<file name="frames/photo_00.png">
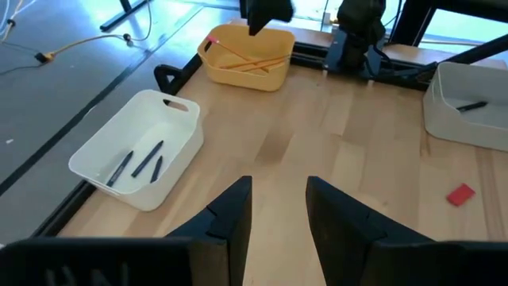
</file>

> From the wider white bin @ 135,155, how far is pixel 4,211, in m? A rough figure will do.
1.44
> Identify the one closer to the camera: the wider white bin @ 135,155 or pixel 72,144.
wider white bin @ 135,155
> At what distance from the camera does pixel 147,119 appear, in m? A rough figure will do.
0.52
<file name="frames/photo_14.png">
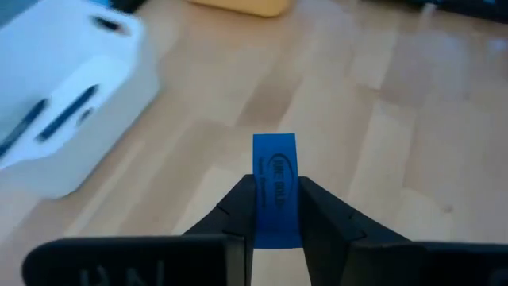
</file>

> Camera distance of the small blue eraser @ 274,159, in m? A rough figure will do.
0.12
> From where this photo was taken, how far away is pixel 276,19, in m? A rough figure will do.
0.38
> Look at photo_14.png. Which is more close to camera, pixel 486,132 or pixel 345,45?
pixel 486,132
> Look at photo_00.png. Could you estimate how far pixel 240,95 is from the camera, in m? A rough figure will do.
0.59
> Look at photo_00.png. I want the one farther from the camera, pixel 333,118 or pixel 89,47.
pixel 89,47
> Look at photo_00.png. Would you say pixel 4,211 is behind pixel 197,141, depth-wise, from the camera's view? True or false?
True
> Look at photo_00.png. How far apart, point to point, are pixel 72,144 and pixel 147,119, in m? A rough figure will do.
1.43
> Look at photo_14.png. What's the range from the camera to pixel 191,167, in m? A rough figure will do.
0.27
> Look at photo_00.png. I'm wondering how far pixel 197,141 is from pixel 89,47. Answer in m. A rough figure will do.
2.39
